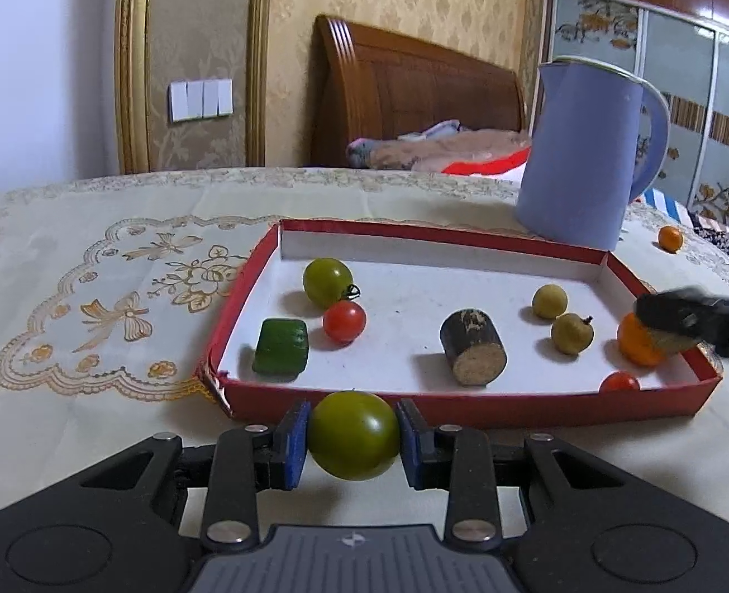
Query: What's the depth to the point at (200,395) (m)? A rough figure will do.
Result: 0.21 m
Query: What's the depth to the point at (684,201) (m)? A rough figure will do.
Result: 2.68 m
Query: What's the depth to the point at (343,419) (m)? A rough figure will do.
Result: 0.13 m
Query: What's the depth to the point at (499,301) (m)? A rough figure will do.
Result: 0.33 m
